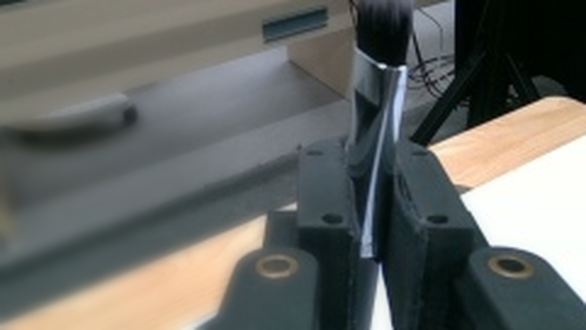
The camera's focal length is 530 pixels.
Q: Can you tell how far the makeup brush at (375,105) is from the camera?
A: Its depth is about 0.09 m.
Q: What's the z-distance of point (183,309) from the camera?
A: Looks like 0.41 m.
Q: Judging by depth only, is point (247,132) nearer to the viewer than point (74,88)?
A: No
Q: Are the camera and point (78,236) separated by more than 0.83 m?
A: Yes
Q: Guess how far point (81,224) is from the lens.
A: Approximately 1.44 m.
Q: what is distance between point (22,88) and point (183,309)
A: Roughly 1.05 m in a straight line.
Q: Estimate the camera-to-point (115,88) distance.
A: I'd estimate 1.36 m.
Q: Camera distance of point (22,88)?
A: About 1.25 m.
